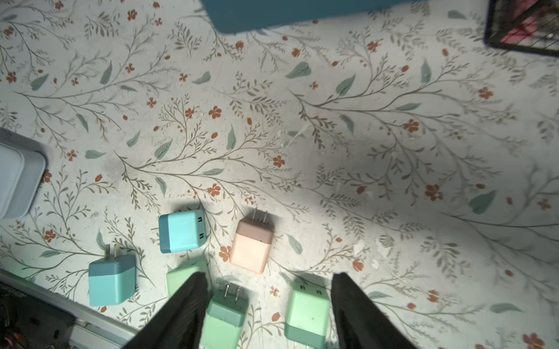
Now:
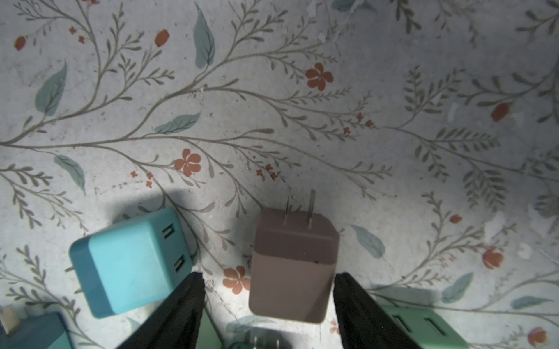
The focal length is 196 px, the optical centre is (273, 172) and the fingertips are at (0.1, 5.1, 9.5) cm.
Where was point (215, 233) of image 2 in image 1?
[220, 226]
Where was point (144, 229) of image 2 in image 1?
[192, 214]
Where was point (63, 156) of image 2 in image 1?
[159, 178]
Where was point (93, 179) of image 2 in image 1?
[170, 190]
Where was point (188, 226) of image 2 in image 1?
[208, 221]
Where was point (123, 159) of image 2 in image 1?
[185, 183]
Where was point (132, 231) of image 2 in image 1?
[186, 214]
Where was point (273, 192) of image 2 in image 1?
[250, 210]
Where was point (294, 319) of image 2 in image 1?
[248, 268]
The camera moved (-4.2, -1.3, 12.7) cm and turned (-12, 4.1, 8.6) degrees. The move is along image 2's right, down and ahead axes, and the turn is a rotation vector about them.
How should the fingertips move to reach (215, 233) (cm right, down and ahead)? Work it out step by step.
In image 1: (220, 226)
Lens distortion: small, but non-square pixels can throw off triangulation
Estimated depth ≈ 12.1 cm
Right of the camera ≈ -3.5 cm
Down from the camera ≈ 3.5 cm
From the fingertips = (right, down, depth) − fingertips = (-3.5, 3.5, 12.1) − (0.1, 5.1, 9.5) = (-3.6, -1.6, 2.6) cm
Between the fingers? no
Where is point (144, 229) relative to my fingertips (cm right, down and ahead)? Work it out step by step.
In image 1: (192, 214)
Lens distortion: small
Without the rotation = (192, 214) rotated by (12, -4.1, -8.6) degrees = (182, 186)
Disparity in y = 186 − 229 = -43 px
Pixels from centre = 186 − 172 = 14 px
Depth = (focal length × move down − pixels from centre × move ahead) / disparity = (196 × (-1.3) − 14 × 12.7) / (-43) = (-254.8 − 177.8) / (-43) = -432.6 / (-43) = 10.1 cm
Right of the camera = (x − centre x) × depth / focal length = (144 − 273) × 10.1 / 196 = -6.6 cm
Down from the camera = (y − centre y) × depth / focal length = (229 − 172) × 10.1 / 196 = 2.9 cm
From the fingertips = (right, down, depth) − fingertips = (-6.6, 2.9, 10.1) − (0.1, 5.1, 9.5) = (-6.7, -2.2, 0.6) cm
Between the fingers? no
